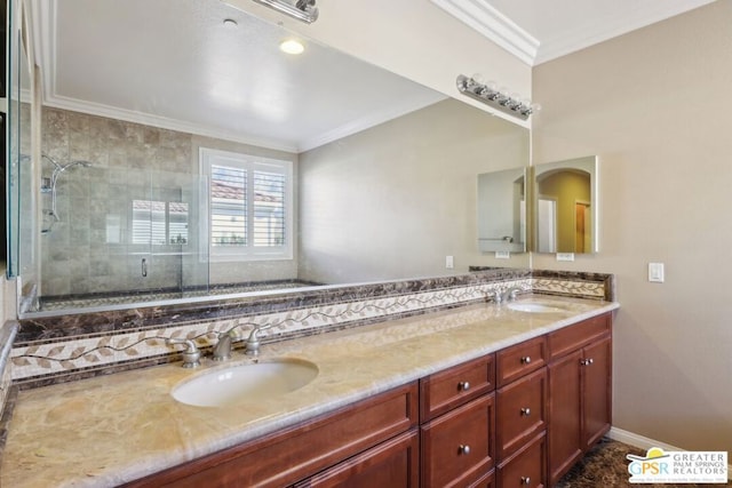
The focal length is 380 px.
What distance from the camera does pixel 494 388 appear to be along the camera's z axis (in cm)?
155

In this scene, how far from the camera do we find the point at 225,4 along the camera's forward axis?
1.41 metres

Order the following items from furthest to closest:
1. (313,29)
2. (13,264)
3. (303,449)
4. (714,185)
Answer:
(714,185)
(313,29)
(303,449)
(13,264)

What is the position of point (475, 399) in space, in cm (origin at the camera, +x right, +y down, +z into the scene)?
(42, 60, 146)

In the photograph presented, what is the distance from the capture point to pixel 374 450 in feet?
3.63

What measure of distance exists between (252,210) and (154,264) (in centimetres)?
43

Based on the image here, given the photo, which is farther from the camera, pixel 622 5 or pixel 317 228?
pixel 622 5

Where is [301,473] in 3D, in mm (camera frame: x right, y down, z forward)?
(-162, 576, 945)

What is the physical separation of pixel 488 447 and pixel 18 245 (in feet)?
5.39

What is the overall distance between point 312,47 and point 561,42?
1979 millimetres

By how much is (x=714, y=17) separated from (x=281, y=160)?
98.5 inches

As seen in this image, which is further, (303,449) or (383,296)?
(383,296)

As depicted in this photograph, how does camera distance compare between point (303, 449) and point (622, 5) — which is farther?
point (622, 5)

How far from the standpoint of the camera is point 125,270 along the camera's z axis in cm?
127

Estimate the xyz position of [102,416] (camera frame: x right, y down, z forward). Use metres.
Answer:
(-0.62, 0.41, 0.89)

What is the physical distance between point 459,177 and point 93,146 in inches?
79.3

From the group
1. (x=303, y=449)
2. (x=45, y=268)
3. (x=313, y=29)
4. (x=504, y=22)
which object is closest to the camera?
(x=303, y=449)

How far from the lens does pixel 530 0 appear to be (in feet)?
7.32

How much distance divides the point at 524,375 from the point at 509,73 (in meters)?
2.10

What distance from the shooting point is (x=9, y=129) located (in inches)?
30.6

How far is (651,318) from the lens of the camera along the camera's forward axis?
233cm

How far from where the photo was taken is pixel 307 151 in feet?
5.82

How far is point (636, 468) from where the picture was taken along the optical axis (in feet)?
7.08
